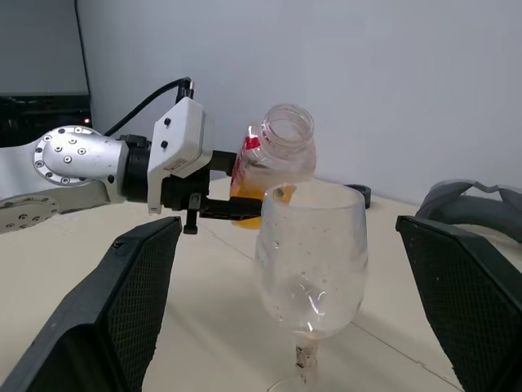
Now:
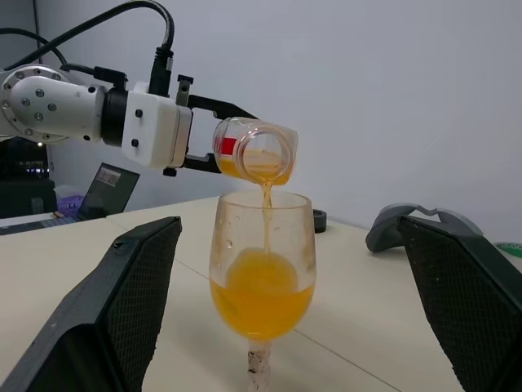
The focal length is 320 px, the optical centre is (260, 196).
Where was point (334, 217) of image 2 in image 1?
[379, 193]
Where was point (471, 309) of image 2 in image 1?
on the gripper
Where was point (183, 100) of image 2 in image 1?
moved
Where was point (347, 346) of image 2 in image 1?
[396, 338]
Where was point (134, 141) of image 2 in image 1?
moved
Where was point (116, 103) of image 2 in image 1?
moved
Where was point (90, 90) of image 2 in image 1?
moved
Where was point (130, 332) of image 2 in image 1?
on the gripper
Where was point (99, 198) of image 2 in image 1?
hidden
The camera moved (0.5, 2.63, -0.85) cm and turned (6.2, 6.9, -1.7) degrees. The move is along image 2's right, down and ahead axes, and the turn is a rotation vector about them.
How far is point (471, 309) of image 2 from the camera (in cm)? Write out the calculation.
Match in image 1: it moves with the camera, so can't triangulate
Depth: about 6.8 cm
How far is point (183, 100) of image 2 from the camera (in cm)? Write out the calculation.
Match in image 1: it moved, so can't triangulate
Depth: about 24.9 cm
